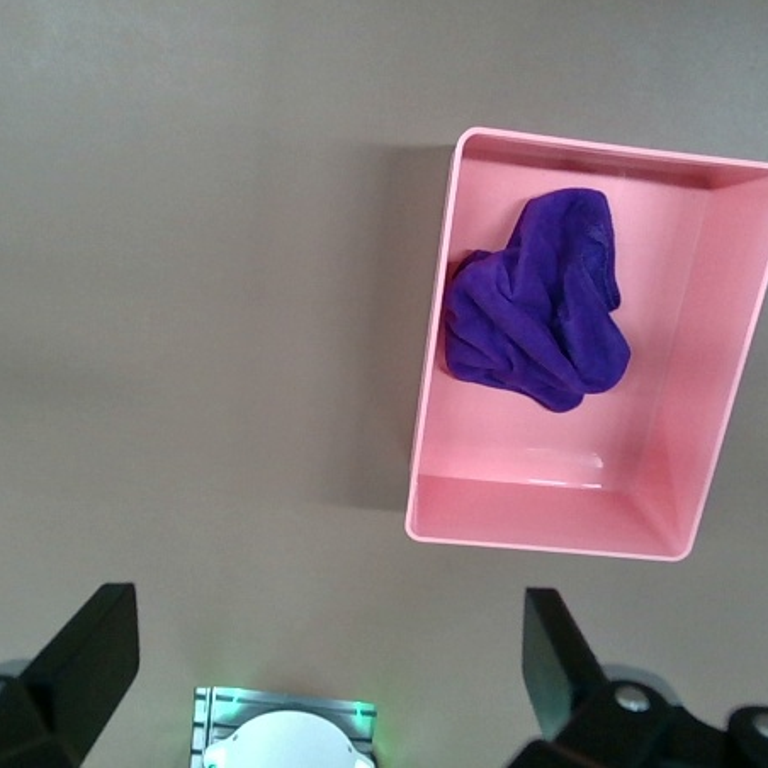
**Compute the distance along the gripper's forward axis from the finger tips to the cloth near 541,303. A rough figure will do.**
39 centimetres in the pointing direction.

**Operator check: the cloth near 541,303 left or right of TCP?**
Hmm, right.

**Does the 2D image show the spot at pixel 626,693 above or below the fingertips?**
The spot at pixel 626,693 appears below the fingertips in the 2D image.

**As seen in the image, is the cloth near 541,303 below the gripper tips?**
No.

